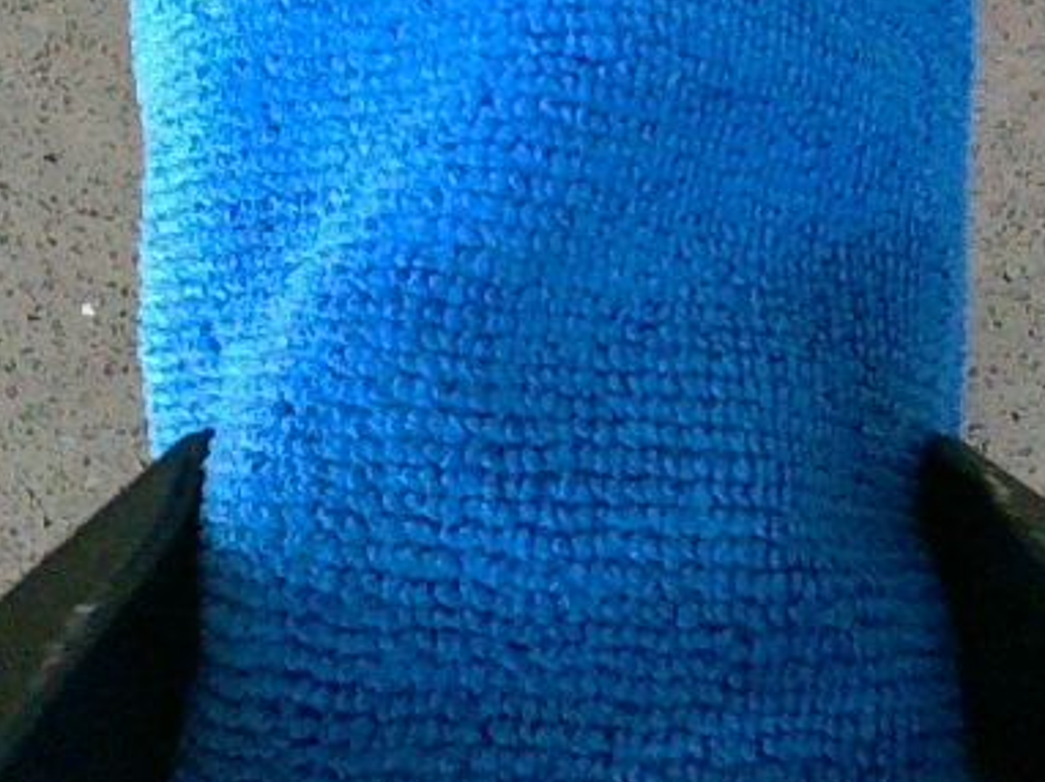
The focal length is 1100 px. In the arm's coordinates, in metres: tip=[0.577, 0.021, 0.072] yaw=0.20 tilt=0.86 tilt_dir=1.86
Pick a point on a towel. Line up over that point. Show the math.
Towel: at (553, 34)
Where the gripper would land: (554, 478)
Gap right in the picture ≈ 0.000 m
Gap up in the picture ≈ 0.033 m
Picture right, in the arm's axes = (cos(yaw), sin(yaw)) = (cos(0.20), sin(0.20)) = (0.980, 0.199)
Picture up, in the arm's axes = (-sin(yaw), cos(yaw)) = (-0.199, 0.980)
Move = gap right × picture right + gap up × picture up = 0.000 × (0.980, 0.199) + 0.033 × (-0.199, 0.980) = (-0.007, 0.032) m
Goal = tip + move = (0.577, 0.021) + (-0.007, 0.032) = (0.570, 0.053) m
Length of the move = √((-0.007)² + 0.032²) = 0.033 m
Lined up before the move (within 0.02 m)? 0.033 ≥ 0.02, so no
